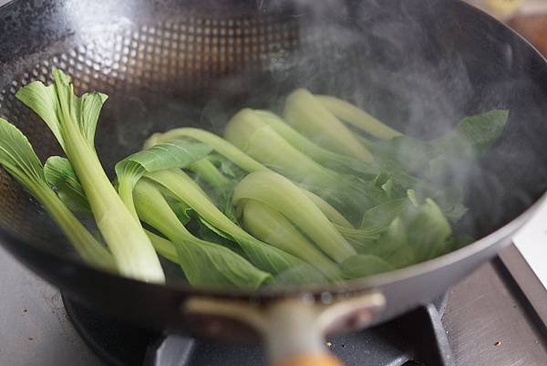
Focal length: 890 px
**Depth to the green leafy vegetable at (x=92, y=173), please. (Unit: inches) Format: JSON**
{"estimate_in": 19}

